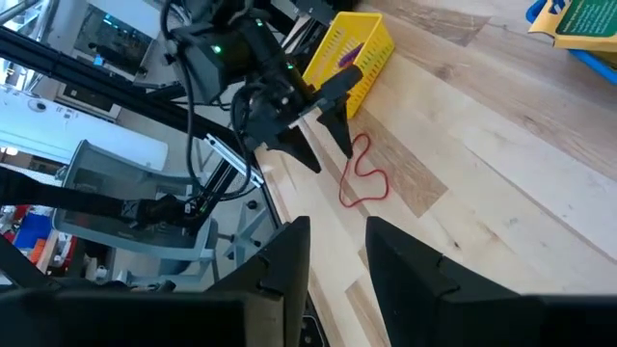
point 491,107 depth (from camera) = 0.323 meters
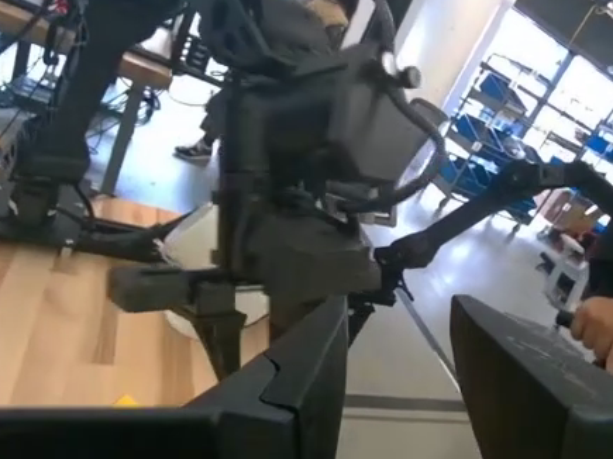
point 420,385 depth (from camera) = 2.140 meters
